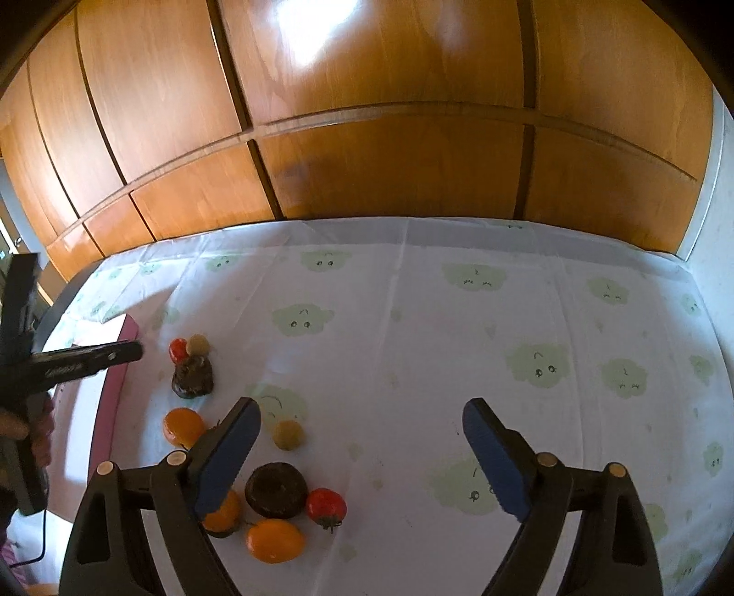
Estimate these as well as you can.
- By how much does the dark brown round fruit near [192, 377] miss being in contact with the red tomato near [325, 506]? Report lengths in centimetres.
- 13.8 cm
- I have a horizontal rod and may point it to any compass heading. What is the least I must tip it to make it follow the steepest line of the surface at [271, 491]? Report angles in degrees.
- 9 degrees
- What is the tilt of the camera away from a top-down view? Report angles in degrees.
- 44 degrees
